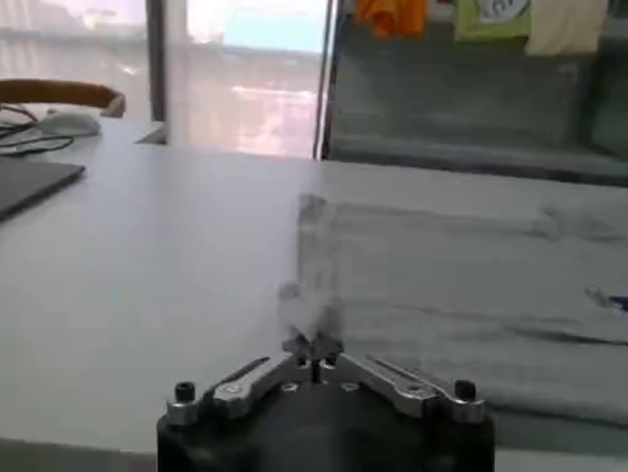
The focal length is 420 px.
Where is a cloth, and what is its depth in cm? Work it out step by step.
Pixel: (568, 19)
Opposite edges: (532, 28), (601, 28)
Apparent size = 601 - 532 = 69 px
Physical size ≈ 17.9 cm
Depth = focal length * physical size / apparent size = 420 * 17.9 / 69 = 109.0 cm
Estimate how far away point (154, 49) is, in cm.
172.7
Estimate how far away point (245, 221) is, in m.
0.46
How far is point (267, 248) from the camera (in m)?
0.40
